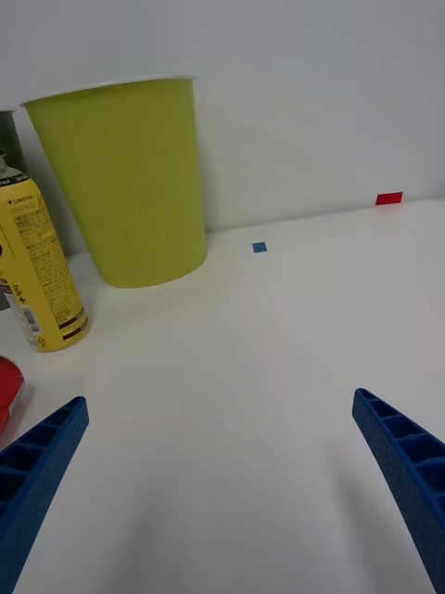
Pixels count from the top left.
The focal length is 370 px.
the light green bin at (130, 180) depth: 40.0 cm
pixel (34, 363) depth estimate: 35.6 cm
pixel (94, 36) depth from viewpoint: 47.9 cm
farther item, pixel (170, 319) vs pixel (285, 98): Pixel (285, 98)
